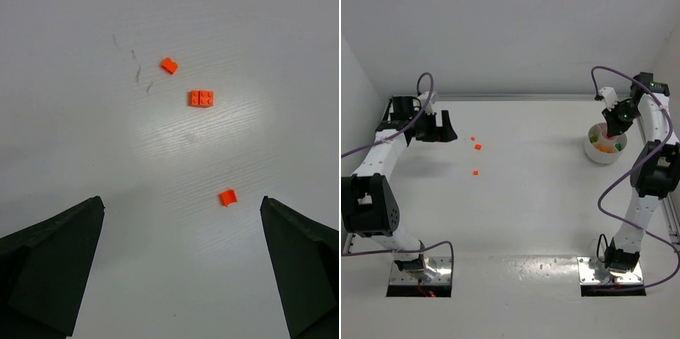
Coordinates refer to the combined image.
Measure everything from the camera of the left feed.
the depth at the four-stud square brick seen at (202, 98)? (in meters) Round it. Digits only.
0.30
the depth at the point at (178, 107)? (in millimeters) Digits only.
308
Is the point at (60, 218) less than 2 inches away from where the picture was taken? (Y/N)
N
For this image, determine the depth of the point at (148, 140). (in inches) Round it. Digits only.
12
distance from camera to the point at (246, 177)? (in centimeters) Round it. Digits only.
33
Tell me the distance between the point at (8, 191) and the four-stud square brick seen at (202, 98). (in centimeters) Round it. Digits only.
21
